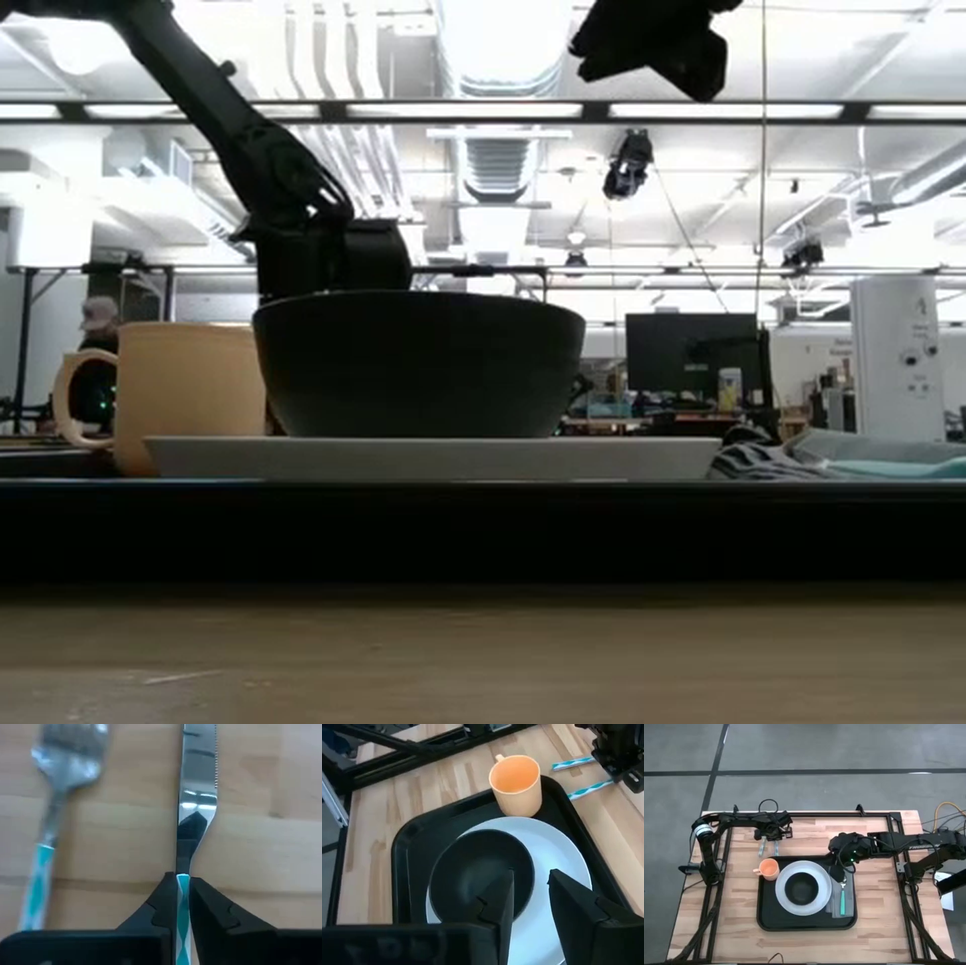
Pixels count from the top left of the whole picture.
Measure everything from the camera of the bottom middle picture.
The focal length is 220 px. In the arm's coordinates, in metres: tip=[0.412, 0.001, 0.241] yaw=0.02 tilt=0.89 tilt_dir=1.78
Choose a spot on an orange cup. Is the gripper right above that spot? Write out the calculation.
Orange cup: at (516, 784)
Spot straight below the gripper: (561, 936)
Offset right in the picture: about -0.053 m
Offset up in the picture: about 0.257 m
Picture right, in the arm's axes = (cos(yaw), sin(yaw)) = (cos(0.02), sin(0.02)) = (1.000, 0.020)
Picture up, in the arm's axes = (-sin(yaw), cos(yaw)) = (-0.020, 1.000)
Move = offset right * picture right + offset up * picture up = -0.053 * (1.000, 0.020) + 0.257 * (-0.020, 1.000) = (-0.058, 0.256) m
New position = tip + move = (0.412, 0.001) + (-0.058, 0.256) = (0.354, 0.257) m
Distance to move = sqrt((-0.058)^2 + 0.256^2) = 0.262 m
Lined up (within 0.02 m)? 0.262 >= 0.02, so no
